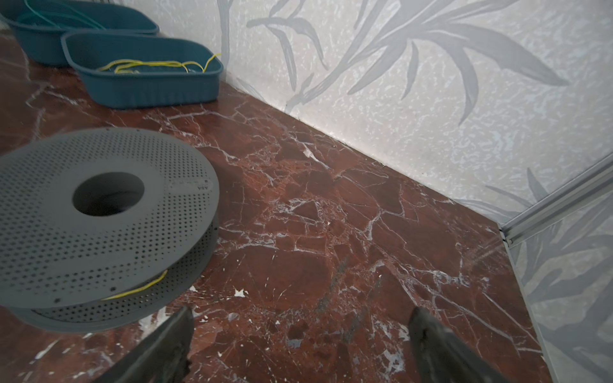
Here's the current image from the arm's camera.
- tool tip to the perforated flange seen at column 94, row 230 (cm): 19.6
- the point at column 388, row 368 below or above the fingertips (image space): below
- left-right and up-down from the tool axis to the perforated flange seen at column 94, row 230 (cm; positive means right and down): (-17.2, 2.2)
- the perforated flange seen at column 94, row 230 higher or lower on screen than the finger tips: higher
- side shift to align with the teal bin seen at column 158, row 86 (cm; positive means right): -24.7
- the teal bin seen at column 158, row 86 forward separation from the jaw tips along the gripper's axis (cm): 36.8
